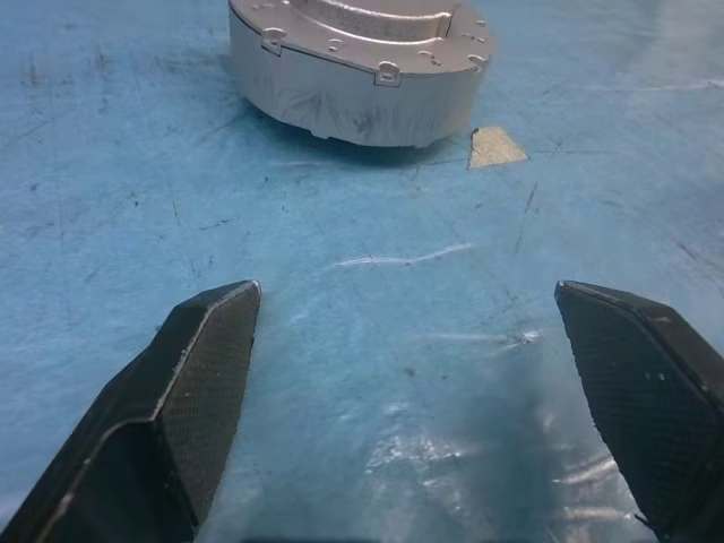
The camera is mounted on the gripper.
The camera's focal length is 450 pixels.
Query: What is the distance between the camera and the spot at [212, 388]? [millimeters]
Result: The z-distance from the camera to the spot at [212, 388] is 76 millimeters.
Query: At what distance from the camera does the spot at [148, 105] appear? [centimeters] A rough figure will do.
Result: The estimated depth of the spot at [148, 105] from the camera is 16 centimeters.
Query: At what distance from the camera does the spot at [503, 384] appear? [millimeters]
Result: The estimated depth of the spot at [503, 384] from the camera is 104 millimeters.
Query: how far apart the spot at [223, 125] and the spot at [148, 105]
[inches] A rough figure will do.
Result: The straight-line distance between the spot at [223, 125] and the spot at [148, 105] is 1 inch.
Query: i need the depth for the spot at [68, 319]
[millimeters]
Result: Measured from the camera, the spot at [68, 319] is 99 millimeters away.
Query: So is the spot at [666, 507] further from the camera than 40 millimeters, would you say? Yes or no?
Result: yes
